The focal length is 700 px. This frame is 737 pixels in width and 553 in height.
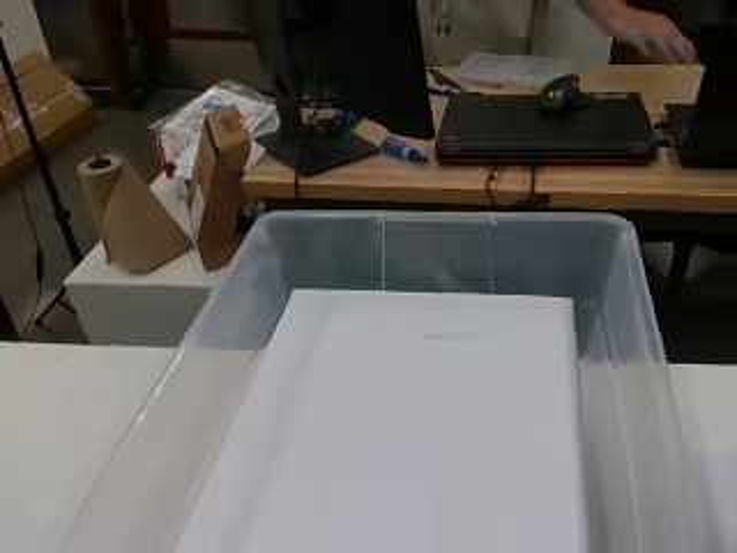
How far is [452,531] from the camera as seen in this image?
37.6 centimetres

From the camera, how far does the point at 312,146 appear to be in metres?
1.307

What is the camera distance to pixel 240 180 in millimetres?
1330

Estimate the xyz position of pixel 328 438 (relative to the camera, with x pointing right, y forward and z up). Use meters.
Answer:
(-0.027, 0.435, -0.101)

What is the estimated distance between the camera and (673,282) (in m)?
2.027

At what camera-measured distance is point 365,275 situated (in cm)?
57.6

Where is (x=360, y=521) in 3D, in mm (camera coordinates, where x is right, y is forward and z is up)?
(-6, 384, -135)

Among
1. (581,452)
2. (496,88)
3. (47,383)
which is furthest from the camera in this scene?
(496,88)

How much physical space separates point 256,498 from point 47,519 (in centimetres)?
27.6

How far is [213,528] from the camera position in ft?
1.277

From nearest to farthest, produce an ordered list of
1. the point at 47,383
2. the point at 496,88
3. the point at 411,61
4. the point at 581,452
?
the point at 581,452, the point at 47,383, the point at 411,61, the point at 496,88

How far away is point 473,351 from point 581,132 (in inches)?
32.55

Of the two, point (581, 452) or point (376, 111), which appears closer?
point (581, 452)

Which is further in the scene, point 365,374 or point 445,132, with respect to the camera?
point 445,132

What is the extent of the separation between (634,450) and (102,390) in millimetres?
515

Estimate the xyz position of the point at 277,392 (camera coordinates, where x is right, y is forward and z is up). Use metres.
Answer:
(-0.064, 0.472, -0.079)

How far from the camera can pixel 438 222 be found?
54.1cm

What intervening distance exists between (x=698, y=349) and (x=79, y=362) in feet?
5.285

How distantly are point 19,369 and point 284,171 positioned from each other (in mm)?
625

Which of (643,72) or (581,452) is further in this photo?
(643,72)

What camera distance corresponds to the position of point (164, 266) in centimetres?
141.3

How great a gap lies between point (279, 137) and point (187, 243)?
302 millimetres

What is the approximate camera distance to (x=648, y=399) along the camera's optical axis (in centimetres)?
37.6
